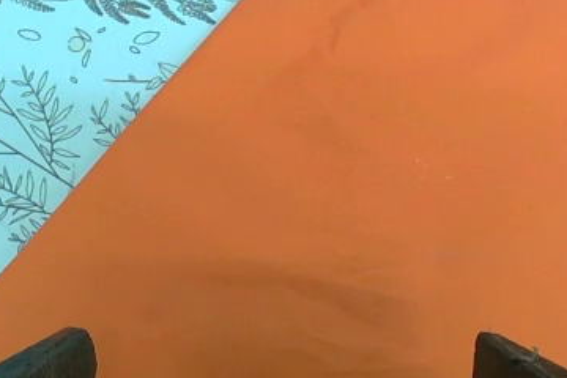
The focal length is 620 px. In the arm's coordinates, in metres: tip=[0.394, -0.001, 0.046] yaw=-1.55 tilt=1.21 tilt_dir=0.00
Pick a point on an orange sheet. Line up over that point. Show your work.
Orange sheet: pixel (490, 107)
Where the gripper would land: (275, 367)
Gap right in the image ≈ 0.072 m
Gap up in the image ≈ 0.088 m
Image right, in the arm's axes = (cos(yaw), sin(yaw)) = (cos(-1.55), sin(-1.55)) = (0.021, -1.000)
Image up, in the arm's axes = (-sin(yaw), cos(yaw)) = (1.000, 0.021)
Move = gap right × image right + gap up × image up = 0.072 × (0.021, -1.000) + 0.088 × (1.000, 0.021) = (0.090, -0.070) m
New position = tip + move = (0.394, -0.001) + (0.090, -0.070) = (0.484, -0.071) m
Distance to move = √(0.090² + (-0.070)²) = 0.114 m
Lined up already (within 0.02 m)? 0.114 ≥ 0.02, so no
